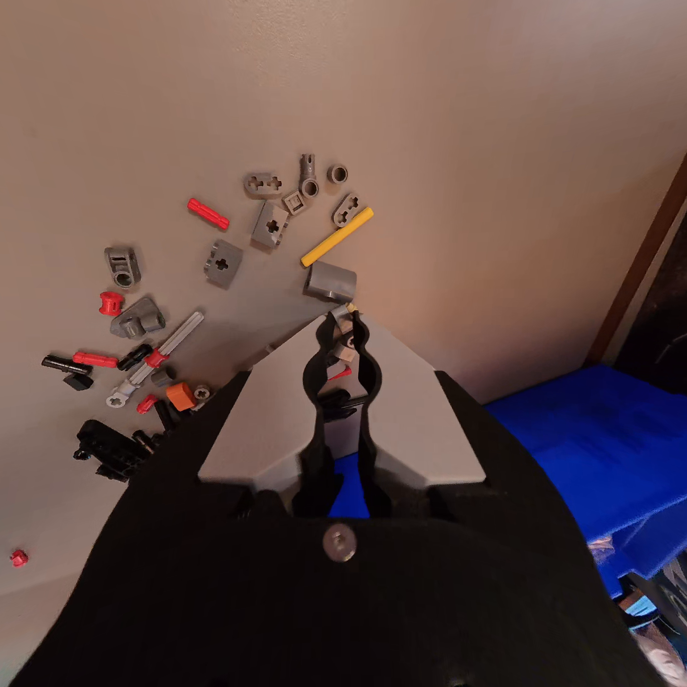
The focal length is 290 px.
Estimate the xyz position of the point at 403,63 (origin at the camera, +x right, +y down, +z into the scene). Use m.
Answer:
(0.023, -0.107, 0.111)

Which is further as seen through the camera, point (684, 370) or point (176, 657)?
point (684, 370)

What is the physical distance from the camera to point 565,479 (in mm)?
169

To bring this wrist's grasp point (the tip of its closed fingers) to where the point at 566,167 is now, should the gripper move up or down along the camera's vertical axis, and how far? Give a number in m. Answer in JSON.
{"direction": "up", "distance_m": 0.077}

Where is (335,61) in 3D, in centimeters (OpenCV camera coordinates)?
(-0.3, -10.3, 10.5)

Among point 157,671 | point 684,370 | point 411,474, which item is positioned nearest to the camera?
point 157,671

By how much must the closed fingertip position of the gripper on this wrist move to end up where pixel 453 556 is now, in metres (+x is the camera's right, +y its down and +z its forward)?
(0.018, 0.050, -0.105)

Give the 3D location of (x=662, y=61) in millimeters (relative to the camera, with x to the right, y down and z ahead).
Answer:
(152, -134, 137)

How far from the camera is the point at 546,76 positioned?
0.415 ft

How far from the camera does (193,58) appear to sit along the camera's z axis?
9.5cm

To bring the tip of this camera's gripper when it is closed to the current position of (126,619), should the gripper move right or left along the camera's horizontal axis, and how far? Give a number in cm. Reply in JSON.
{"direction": "left", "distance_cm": 3.1}

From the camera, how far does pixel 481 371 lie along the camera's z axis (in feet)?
0.70

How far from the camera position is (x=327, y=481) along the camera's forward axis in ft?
0.65

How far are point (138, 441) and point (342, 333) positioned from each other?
4.92 inches

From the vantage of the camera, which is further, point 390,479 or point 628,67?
point 628,67

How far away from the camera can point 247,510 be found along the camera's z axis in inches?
2.40

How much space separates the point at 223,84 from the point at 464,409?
0.13 metres

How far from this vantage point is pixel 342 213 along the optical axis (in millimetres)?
128

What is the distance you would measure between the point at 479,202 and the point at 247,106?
0.11 m

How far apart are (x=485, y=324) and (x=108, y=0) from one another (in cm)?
21.4

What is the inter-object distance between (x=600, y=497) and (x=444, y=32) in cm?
23.1

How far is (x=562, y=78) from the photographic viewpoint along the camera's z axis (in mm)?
129

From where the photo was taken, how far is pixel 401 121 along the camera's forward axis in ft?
0.39

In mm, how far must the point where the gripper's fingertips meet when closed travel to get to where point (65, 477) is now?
178

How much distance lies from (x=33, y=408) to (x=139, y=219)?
0.349ft

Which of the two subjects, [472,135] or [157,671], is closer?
[157,671]

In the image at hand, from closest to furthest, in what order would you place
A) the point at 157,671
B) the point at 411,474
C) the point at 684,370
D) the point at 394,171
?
the point at 157,671
the point at 411,474
the point at 394,171
the point at 684,370
